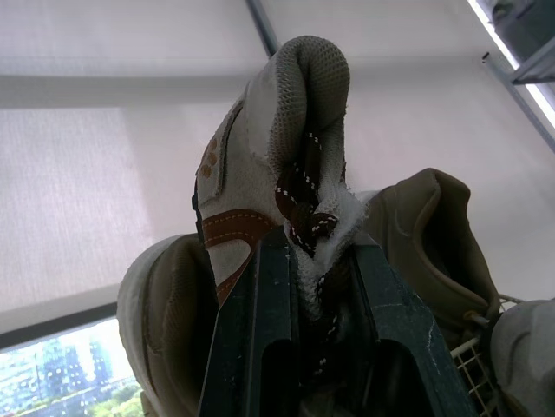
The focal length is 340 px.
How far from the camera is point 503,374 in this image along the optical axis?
0.16 m

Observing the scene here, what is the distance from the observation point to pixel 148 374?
134 mm

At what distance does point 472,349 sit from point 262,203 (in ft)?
0.48

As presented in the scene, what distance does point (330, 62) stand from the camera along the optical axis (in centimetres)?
7.9

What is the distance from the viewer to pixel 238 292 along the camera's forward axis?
0.07 meters

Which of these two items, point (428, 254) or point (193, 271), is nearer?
point (193, 271)

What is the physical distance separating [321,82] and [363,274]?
4.5cm

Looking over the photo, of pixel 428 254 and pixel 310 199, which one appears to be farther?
pixel 428 254

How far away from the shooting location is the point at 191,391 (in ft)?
0.43

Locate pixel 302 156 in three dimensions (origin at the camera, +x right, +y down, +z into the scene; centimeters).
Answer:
(0.6, -1.2, 8.3)

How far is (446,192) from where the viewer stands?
21.2 centimetres

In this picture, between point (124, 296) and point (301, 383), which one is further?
point (124, 296)

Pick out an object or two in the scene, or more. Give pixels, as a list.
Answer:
- small white shoe (259,165)

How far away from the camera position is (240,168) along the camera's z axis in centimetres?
10.7

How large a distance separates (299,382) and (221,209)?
0.07m

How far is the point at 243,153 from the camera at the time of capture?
103 millimetres

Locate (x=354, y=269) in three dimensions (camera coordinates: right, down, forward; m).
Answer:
(0.016, 0.013, 0.071)

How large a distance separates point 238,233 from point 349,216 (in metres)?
0.05
